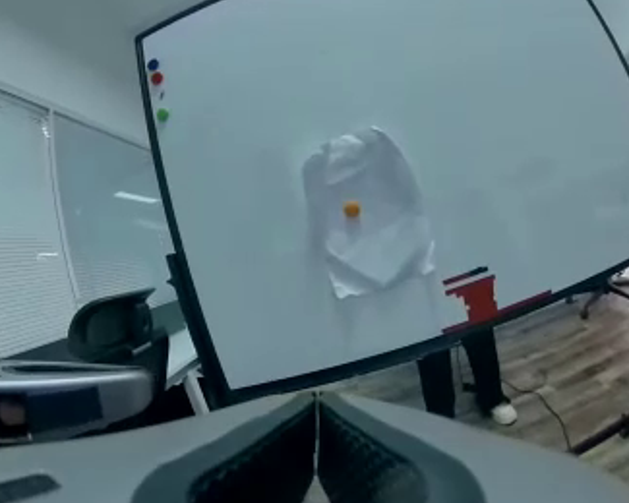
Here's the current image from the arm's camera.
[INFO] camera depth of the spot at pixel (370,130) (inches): 21
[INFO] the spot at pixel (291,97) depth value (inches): 22
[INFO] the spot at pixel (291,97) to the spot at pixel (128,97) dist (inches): 107
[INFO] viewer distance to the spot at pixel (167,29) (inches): 23
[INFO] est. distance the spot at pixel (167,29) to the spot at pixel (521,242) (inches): 37
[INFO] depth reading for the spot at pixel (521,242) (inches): 20
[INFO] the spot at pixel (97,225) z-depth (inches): 66
